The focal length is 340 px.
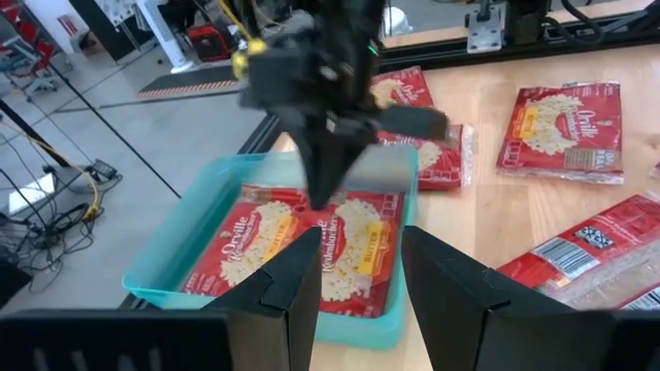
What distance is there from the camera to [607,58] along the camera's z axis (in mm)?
456

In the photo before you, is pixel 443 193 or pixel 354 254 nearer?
pixel 354 254

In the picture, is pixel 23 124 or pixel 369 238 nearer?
pixel 369 238

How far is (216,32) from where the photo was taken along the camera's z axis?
3691mm

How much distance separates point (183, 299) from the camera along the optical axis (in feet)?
0.934

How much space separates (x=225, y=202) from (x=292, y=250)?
359 mm

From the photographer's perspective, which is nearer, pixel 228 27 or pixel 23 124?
pixel 23 124

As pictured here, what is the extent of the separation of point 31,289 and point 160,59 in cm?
381.0

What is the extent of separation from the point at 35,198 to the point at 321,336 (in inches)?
117.27

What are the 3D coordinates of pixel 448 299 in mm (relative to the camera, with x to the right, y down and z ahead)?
(25, 24, 73)

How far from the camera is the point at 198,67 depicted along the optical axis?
397.4 cm

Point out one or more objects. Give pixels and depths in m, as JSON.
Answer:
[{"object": "teal-green basket", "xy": [169, 242], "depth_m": 0.352}]

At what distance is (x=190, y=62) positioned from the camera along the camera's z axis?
4.148 m

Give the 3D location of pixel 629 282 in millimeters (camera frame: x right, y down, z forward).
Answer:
(214, 68, 238)

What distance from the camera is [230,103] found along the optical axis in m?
2.964

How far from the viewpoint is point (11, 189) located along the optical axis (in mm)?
2480

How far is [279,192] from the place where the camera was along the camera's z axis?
1.330 ft

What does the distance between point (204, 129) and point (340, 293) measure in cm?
270.5
